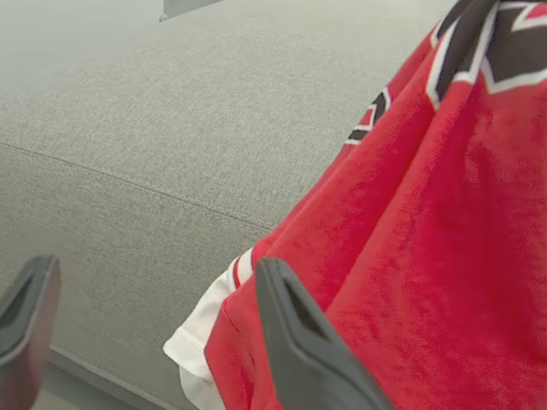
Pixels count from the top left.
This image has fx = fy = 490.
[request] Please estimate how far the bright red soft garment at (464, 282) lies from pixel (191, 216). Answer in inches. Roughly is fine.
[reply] The direct distance between the bright red soft garment at (464, 282) and pixel (191, 216) works out to 10 in.
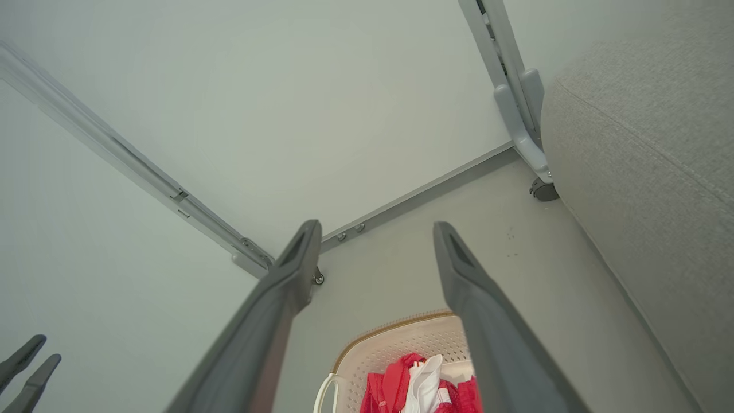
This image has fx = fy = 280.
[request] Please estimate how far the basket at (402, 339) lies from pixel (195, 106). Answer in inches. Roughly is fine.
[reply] The direct distance between the basket at (402, 339) and pixel (195, 106) works out to 30 in.
